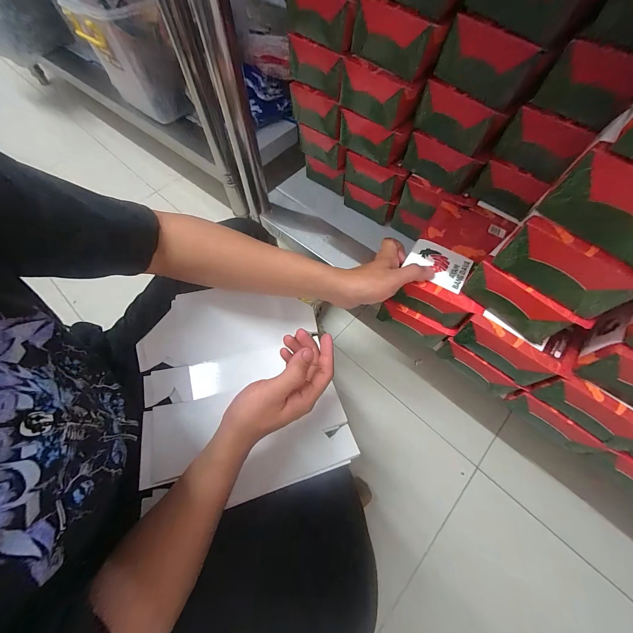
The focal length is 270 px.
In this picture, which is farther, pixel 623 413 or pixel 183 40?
pixel 183 40

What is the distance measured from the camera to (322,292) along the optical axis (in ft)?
1.274

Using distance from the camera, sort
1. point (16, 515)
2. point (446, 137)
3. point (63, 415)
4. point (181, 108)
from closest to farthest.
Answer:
point (16, 515)
point (63, 415)
point (446, 137)
point (181, 108)

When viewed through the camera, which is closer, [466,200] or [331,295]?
[331,295]

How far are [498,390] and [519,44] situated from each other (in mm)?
438

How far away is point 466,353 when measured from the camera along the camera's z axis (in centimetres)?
41.4

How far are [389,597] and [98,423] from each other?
537mm

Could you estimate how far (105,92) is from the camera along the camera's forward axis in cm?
87.0

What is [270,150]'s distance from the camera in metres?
0.763

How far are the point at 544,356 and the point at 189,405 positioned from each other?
512 millimetres

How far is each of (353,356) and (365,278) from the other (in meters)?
0.345

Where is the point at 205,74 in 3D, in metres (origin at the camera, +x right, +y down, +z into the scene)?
(-0.218, -0.475, 0.538)

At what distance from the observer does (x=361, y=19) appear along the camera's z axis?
389mm

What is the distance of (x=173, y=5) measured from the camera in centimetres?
45.6

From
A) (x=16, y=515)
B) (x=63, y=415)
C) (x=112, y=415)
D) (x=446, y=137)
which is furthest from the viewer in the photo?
(x=446, y=137)

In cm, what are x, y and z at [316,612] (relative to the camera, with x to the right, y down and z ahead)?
(0.0, 34.2, 31.7)

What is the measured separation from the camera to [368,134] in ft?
1.564

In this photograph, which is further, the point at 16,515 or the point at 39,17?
the point at 39,17

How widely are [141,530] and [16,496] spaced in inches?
5.61

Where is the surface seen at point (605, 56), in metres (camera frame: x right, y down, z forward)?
(0.305, -0.274, 0.290)

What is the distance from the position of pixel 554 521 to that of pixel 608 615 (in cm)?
12.9

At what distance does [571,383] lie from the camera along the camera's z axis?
1.063ft

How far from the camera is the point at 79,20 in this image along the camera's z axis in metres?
0.623
